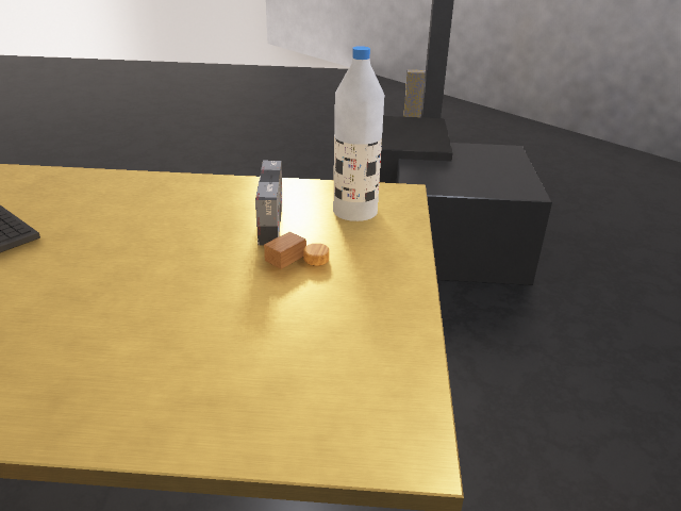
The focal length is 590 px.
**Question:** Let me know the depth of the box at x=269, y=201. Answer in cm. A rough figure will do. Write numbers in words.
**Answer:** One hundred centimetres

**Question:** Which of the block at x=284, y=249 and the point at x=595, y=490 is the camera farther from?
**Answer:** The point at x=595, y=490

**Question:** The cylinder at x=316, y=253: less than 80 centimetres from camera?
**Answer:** No

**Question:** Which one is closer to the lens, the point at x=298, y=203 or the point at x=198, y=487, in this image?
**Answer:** The point at x=198, y=487

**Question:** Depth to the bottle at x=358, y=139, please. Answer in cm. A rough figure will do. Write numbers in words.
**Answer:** One hundred four centimetres

